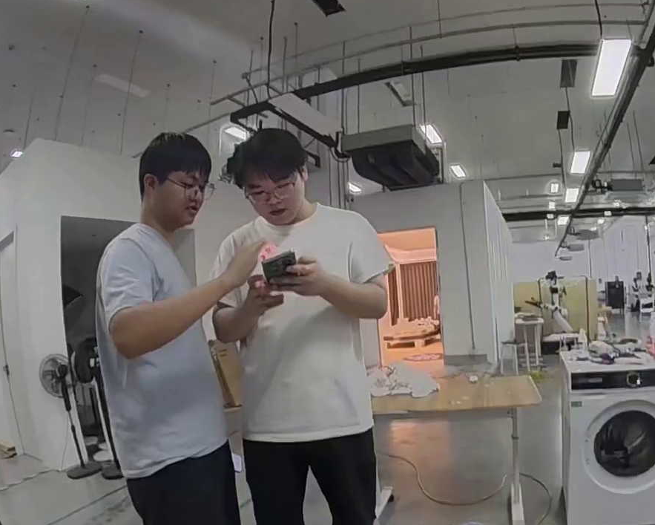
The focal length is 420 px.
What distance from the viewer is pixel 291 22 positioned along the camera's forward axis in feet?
18.133

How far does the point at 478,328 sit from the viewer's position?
20.364 ft

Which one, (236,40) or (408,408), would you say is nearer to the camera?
(408,408)

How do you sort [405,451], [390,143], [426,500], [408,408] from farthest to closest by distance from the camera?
[390,143] → [405,451] → [426,500] → [408,408]

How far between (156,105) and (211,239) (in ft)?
11.346

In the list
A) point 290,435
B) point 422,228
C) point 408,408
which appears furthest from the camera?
point 422,228

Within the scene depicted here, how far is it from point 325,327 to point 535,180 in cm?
761.2

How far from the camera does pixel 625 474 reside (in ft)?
4.542

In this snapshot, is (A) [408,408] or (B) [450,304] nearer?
(A) [408,408]

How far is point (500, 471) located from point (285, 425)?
1.951m

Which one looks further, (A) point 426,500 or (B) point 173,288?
(A) point 426,500

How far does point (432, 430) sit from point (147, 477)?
10.197 feet

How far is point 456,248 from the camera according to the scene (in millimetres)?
6487

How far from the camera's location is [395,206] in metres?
7.032

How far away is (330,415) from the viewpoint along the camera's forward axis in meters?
1.119

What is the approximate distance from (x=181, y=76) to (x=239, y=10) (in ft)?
6.056

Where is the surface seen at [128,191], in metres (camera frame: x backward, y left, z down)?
(-4.622, 2.312, -0.867)

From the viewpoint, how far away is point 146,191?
3.624ft

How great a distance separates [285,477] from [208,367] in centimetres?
38.6

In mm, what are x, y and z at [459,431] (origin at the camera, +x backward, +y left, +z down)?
(-3307, -1110, 1469)

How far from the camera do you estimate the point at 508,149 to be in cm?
774.3

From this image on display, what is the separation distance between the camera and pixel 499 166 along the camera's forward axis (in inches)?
309.20

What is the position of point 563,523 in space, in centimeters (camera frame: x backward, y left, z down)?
(-152.5, -109.4, 126.9)
